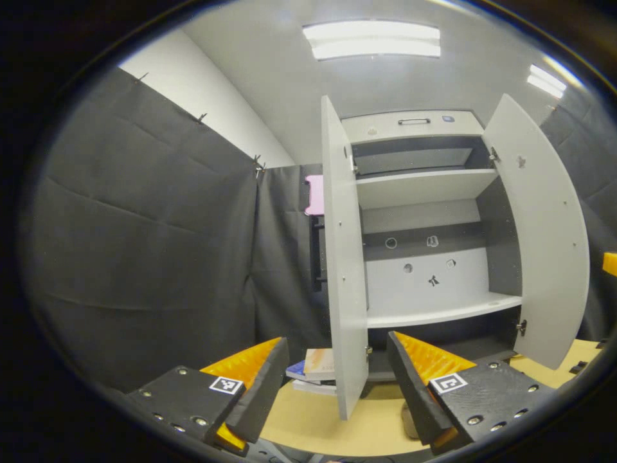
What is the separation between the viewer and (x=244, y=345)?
0.980 meters

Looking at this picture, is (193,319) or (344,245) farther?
(193,319)

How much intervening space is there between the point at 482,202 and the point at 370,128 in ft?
1.780

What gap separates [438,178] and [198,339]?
126.9cm

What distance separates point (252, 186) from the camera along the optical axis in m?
1.420

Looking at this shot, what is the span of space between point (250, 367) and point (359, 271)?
41.4cm

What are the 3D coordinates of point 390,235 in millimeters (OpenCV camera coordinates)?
(322, 18, 763)

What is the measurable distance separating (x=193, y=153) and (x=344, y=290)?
1.173 m

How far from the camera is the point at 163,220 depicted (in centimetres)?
79.7

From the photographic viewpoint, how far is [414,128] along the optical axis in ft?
1.829

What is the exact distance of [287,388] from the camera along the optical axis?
1.920ft

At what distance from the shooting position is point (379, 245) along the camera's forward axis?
774 mm

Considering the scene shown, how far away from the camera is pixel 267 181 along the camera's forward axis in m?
1.378

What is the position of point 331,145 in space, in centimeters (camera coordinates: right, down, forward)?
(4.6, -21.2, 40.6)

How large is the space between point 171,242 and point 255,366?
0.943 meters

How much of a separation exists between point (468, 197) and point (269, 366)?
894 mm

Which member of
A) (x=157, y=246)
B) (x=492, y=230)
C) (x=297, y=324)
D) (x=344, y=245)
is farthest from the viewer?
(x=297, y=324)

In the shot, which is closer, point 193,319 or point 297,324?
point 193,319

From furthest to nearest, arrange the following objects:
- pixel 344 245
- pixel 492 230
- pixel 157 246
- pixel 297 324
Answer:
pixel 297 324 → pixel 157 246 → pixel 492 230 → pixel 344 245

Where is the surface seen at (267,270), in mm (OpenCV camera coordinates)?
(-255, 264, 1204)

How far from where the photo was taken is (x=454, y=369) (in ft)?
0.225

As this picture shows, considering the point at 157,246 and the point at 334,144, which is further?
the point at 157,246

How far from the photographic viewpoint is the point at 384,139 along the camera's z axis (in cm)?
60.7
